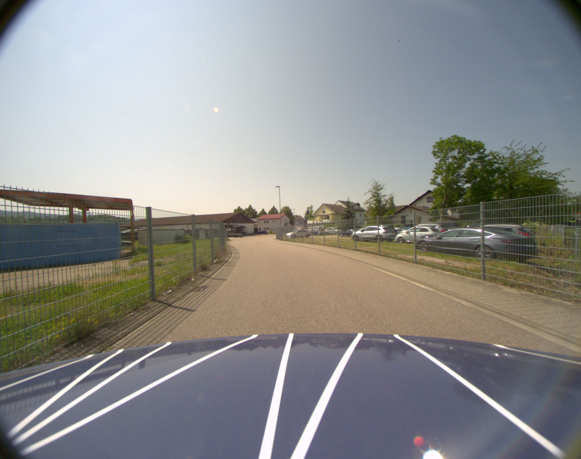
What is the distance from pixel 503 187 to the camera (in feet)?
101

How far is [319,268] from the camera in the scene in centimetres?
850

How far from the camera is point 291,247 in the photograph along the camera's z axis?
18602 millimetres

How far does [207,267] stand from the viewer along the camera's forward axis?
8.00 metres

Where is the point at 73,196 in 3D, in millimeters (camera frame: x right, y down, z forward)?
(-15757, -2563, 14729)

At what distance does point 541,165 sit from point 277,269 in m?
41.7

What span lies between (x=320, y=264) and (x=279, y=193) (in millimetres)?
20574

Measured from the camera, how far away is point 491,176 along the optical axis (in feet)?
108

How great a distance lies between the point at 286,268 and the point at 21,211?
7294 millimetres

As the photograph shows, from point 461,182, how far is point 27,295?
45861 millimetres

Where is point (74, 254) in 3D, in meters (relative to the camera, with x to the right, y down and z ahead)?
(-3.12, 0.32, 2.94)

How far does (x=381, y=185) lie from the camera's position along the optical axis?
4379 cm

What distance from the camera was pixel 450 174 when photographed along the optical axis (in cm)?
3159

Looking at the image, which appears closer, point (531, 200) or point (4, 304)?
point (4, 304)

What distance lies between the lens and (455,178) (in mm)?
33760

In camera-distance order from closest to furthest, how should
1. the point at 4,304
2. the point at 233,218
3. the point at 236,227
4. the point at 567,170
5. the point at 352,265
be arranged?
the point at 4,304, the point at 352,265, the point at 567,170, the point at 236,227, the point at 233,218

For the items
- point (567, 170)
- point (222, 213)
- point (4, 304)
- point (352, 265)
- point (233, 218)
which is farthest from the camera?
point (222, 213)

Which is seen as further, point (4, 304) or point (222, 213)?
point (222, 213)

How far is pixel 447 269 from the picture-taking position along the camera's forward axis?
294 inches

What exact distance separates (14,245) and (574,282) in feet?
85.6

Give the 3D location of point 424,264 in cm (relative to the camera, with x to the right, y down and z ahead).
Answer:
(572, 140, 876)

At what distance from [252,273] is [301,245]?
12.1m

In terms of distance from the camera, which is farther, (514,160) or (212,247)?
(514,160)
